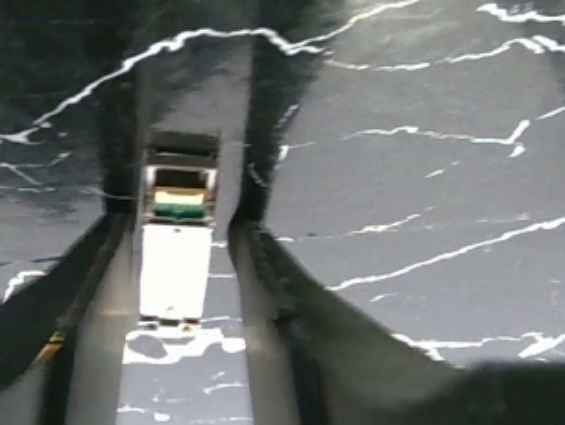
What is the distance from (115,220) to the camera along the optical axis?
131mm

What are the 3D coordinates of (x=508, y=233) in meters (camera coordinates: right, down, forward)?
(0.046, 0.004, 0.156)

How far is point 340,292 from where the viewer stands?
178 millimetres

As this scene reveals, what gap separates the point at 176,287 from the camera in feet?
0.51

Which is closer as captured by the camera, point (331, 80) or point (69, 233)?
point (331, 80)

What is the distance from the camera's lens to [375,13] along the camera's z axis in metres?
0.10

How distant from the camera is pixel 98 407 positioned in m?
0.10

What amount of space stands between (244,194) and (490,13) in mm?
58

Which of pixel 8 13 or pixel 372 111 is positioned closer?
pixel 8 13

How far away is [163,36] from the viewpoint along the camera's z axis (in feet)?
0.34

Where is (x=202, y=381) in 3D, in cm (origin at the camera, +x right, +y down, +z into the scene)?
(-2.5, 5.2, 22.8)

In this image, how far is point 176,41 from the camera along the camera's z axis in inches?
4.12

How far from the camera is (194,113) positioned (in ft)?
0.39

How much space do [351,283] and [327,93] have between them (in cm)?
6.8

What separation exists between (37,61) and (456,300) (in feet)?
0.39

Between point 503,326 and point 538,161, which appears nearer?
point 538,161

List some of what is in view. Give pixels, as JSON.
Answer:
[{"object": "small clear plastic plug", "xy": [174, 272]}]

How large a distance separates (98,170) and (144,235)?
1.7 cm
